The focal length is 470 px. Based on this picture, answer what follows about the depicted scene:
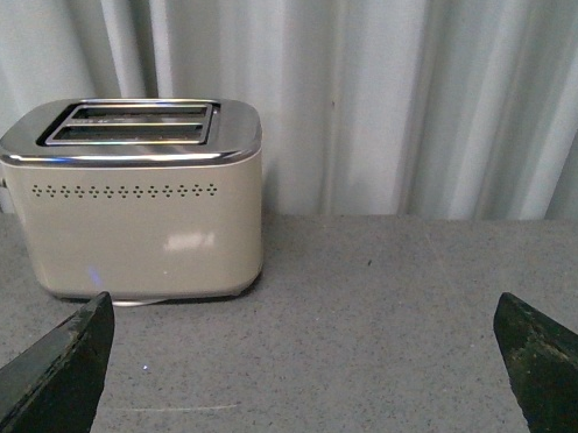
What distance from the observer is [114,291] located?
474mm

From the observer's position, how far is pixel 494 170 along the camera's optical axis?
66.4cm

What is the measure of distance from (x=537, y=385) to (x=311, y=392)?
34.8cm

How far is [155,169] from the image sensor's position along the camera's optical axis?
1.311 ft

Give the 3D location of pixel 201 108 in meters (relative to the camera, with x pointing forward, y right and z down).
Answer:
(0.496, -0.096, -0.117)

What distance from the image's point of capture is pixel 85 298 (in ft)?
1.584

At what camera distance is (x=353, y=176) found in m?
0.669

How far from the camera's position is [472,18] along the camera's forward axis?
563mm

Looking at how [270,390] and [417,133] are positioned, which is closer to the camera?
[270,390]

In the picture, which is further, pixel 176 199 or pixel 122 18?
pixel 122 18

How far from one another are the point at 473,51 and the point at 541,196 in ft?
0.761

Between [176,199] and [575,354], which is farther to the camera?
[176,199]

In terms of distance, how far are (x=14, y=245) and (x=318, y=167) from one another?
422mm

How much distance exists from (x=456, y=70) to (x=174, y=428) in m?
0.524

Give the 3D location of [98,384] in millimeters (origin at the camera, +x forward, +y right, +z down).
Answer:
(90, -38, 33)

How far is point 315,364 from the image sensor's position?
441 mm

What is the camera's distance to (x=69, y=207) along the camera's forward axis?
0.414m

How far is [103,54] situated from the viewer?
55.4cm

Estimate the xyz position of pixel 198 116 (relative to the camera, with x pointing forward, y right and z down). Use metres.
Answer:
(0.479, -0.095, -0.105)

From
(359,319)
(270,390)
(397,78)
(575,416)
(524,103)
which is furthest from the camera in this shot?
(524,103)

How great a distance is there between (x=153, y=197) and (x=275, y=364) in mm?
193

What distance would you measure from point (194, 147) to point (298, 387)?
23.4 cm

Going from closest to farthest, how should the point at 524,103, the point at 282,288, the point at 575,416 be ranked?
the point at 575,416, the point at 282,288, the point at 524,103
